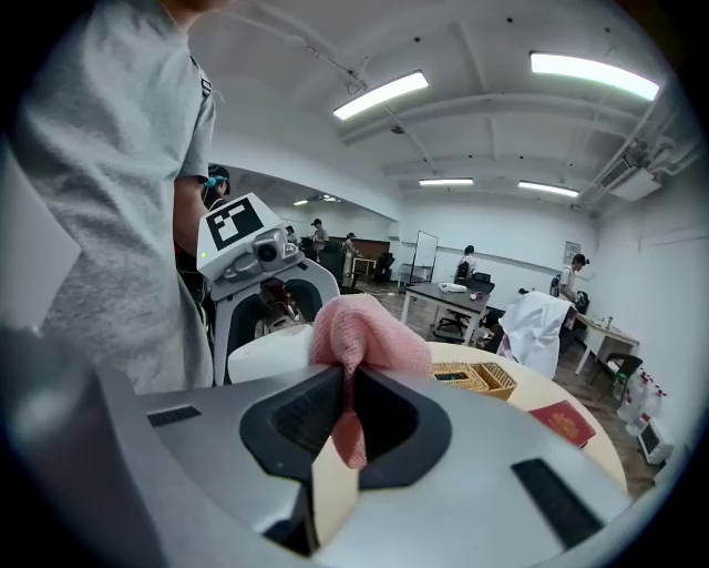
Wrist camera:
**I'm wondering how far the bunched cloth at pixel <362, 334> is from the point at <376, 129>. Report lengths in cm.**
400.2 cm

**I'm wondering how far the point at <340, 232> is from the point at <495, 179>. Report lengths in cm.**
466.6 cm

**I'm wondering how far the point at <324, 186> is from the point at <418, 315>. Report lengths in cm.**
325.2 cm

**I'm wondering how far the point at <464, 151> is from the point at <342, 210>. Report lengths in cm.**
381.2 cm

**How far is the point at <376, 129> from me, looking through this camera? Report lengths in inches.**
104.1 in

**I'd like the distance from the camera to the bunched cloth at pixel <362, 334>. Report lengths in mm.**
106 mm

